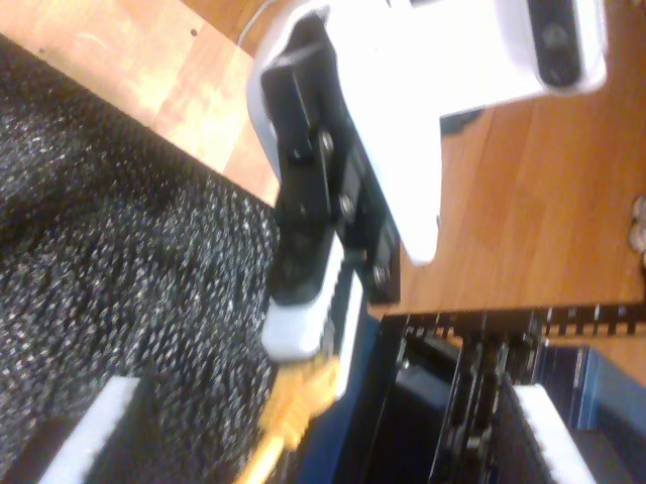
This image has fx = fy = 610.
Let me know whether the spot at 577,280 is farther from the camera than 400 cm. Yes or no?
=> No.
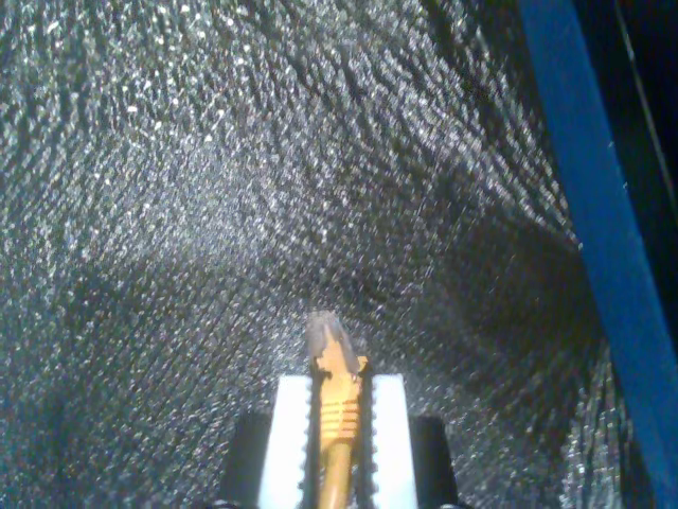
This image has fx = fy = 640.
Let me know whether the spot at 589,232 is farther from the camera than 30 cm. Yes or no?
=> Yes.
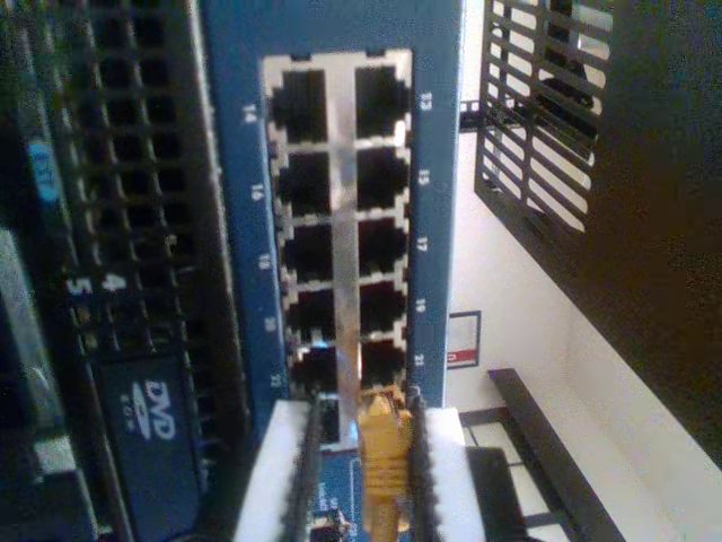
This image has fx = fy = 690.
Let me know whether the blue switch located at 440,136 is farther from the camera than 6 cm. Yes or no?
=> Yes.
